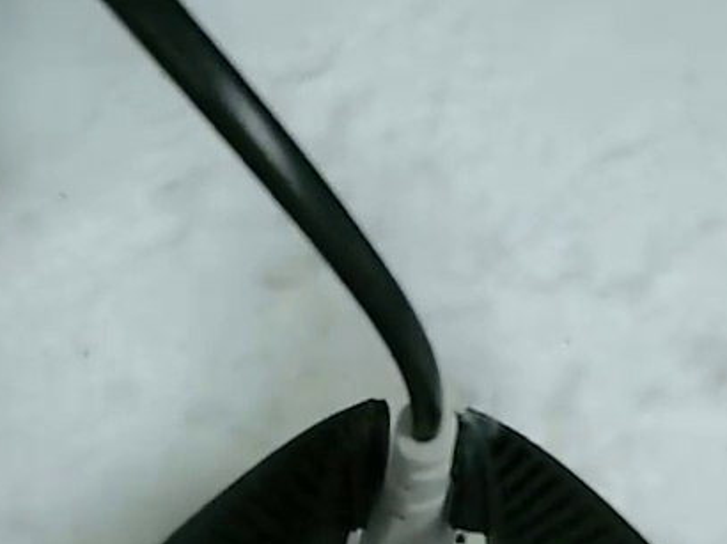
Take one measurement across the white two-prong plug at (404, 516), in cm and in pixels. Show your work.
Real size: about 1.2 cm
Edge pixels: (375, 510), (453, 528)
Apparent size = sqrt((453 - 375)^2 + (528 - 510)^2) = 80 px
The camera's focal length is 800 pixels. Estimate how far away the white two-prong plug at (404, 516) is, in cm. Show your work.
Distance = focal length * real size / apparent size = 800 * 1.2 / 80 = 12.0 cm
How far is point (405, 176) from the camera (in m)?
0.233
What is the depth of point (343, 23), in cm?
27.3
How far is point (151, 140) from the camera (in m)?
0.237
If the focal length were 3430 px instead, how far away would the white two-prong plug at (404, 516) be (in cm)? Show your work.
Distance = focal length * real size / apparent size = 3430 * 1.2 / 80 = 51.5 cm
